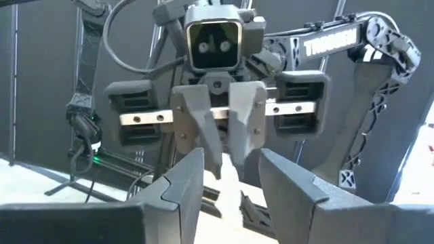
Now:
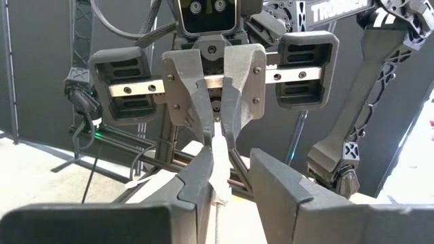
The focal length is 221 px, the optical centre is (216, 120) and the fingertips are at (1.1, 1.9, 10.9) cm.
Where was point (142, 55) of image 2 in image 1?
[152, 88]
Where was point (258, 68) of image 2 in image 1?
[259, 102]
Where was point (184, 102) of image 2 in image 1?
[190, 132]
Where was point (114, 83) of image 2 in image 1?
[125, 113]
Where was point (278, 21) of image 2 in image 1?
[273, 55]
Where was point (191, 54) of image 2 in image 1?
[200, 89]
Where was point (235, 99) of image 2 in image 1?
[240, 131]
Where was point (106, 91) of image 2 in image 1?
[116, 119]
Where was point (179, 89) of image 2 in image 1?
[187, 120]
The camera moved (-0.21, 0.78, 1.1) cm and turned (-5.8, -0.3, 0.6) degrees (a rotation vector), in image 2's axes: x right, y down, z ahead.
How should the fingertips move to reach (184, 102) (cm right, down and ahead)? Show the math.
Same point in image 1: (190, 132)
Lens distortion: small
With the camera's turn undone = (190, 132) rotated by (5.8, 0.3, -0.6) degrees = (191, 110)
Parallax in y = 110 - 102 = 8 px, too small to triangulate
Depth ≈ 17.0 cm
Right of the camera = (x - centre x) * depth / focal length = (184 - 216) * 17.0 / 221 = -2.5 cm
Down from the camera = (y - centre y) * depth / focal length = (102 - 120) * 17.0 / 221 = -1.4 cm
From the fingertips = (right, down, depth) - fingertips = (-2.5, -1.4, 17.0) - (1.1, 1.9, 10.9) = (-3.6, -3.3, 6.1) cm
If I closed now, would that point be between the fingertips? no
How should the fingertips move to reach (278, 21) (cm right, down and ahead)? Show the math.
Same point in image 1: (273, 55)
Lens distortion: small
With the camera's turn undone = (273, 55) rotated by (5.8, 0.3, -0.6) degrees = (275, 29)
Parallax in y = 29 - 21 = 8 px, too small to triangulate
Depth ≈ 25.2 cm
Right of the camera ≈ 7.2 cm
Down from the camera ≈ -11.4 cm
From the fingertips = (right, down, depth) - fingertips = (7.2, -11.4, 25.2) - (1.1, 1.9, 10.9) = (6.1, -13.3, 14.3) cm
If I closed now, would that point be between the fingertips? no
